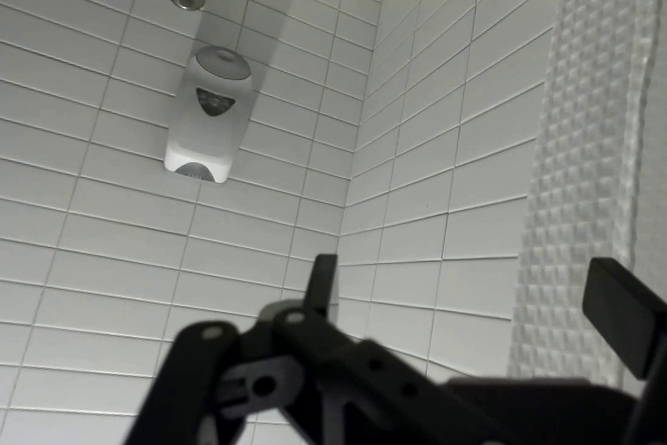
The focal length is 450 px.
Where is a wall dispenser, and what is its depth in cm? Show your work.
Pixel: (215, 97)
Endpoints: (192, 176), (229, 49)
Size in pixels = √((229 − 192)² + (176 − 49)²) = 132 px
Physical size ≈ 27.9 cm
Depth = focal length × physical size / size in pixels = 450 × 27.9 / 132 = 95.1 cm
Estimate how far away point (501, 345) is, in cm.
54.0
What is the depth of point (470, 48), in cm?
75.7
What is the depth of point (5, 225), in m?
0.831
